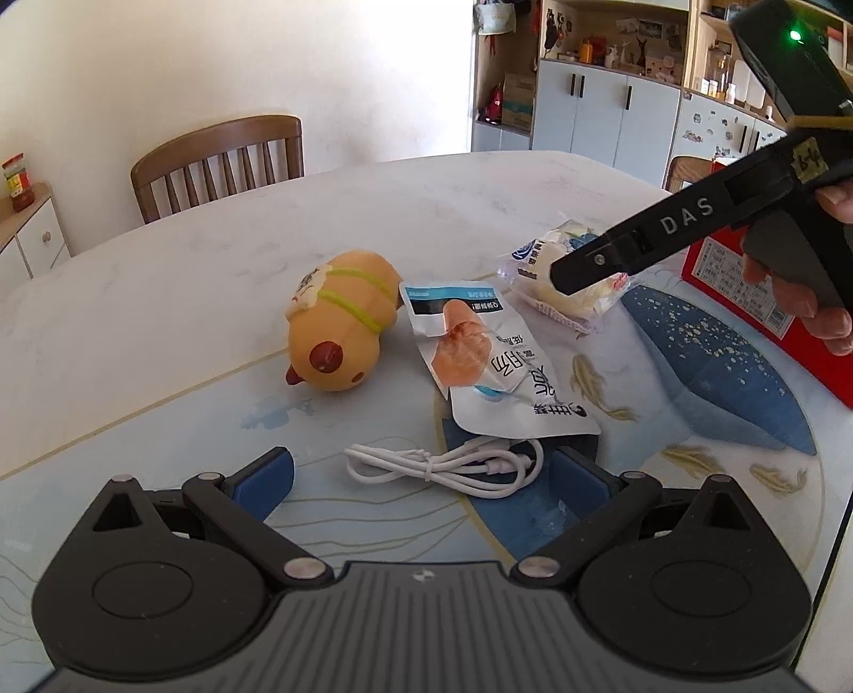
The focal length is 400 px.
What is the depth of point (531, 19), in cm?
197.0
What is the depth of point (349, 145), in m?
1.044
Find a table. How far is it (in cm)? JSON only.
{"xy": [160, 299], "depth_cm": 24.9}
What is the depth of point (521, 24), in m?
2.089
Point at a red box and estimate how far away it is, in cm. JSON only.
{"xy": [757, 304], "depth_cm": 23.1}
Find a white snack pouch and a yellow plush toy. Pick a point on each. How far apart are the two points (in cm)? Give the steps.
White snack pouch: at (496, 363), depth ~ 18.0 cm
Yellow plush toy: at (341, 325), depth ~ 16.5 cm
Offset across the image ~ 6.9 cm
Depth offset = 18.0 - 16.5 = 1.5 cm
Total distance = sqrt(offset across the image**2 + depth offset**2) = sqrt(6.9**2 + 1.5**2) = 7.1 cm
